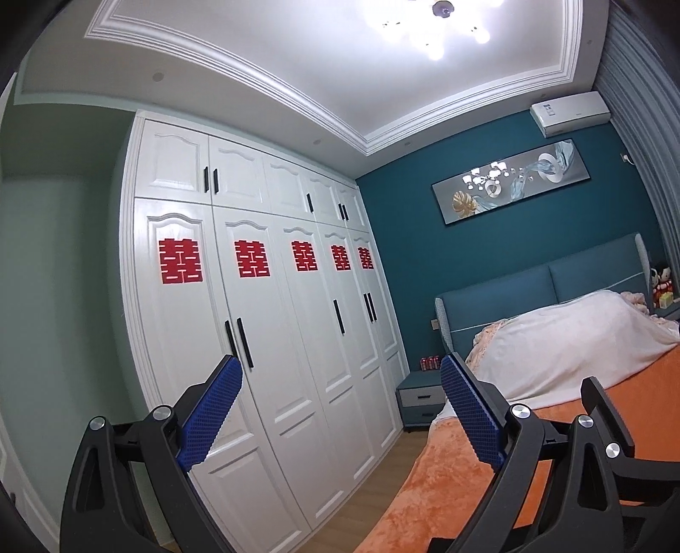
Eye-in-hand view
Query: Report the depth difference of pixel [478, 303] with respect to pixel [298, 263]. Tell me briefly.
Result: Subtracting the depth of pixel [298, 263] from that of pixel [478, 303] gives 0.9 ft.
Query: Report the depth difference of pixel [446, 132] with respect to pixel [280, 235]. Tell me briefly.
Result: Subtracting the depth of pixel [280, 235] from that of pixel [446, 132] gives 1.4 ft.
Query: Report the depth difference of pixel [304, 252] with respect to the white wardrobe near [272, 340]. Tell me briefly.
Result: Subtracting the depth of the white wardrobe near [272, 340] from that of pixel [304, 252] gives 1.3 ft.
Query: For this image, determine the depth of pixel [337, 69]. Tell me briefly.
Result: Pixel [337, 69] appears at a camera distance of 4.1 ft.
